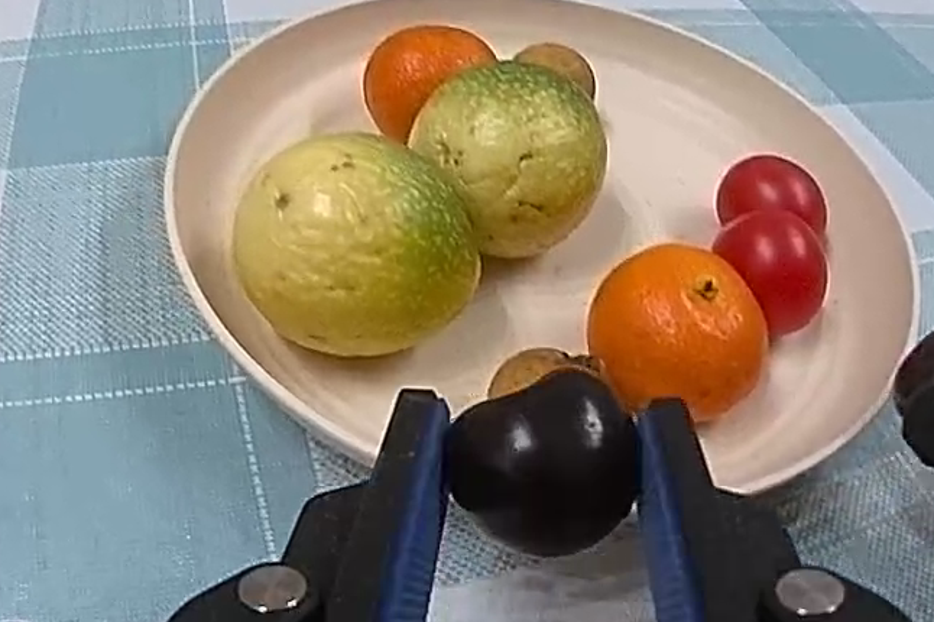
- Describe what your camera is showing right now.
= A gripper holds a shiny, dark round object beside a cream plate of orange, yellow-green, red and tan fruit on a blue checked tablecloth.
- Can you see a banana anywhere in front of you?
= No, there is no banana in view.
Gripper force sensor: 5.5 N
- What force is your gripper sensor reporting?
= 5.5 N
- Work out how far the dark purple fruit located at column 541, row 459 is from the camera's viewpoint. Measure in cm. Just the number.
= 11.0
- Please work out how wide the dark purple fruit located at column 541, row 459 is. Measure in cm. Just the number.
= 2.5
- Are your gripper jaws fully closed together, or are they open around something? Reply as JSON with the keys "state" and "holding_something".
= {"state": "open around an object", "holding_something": true}
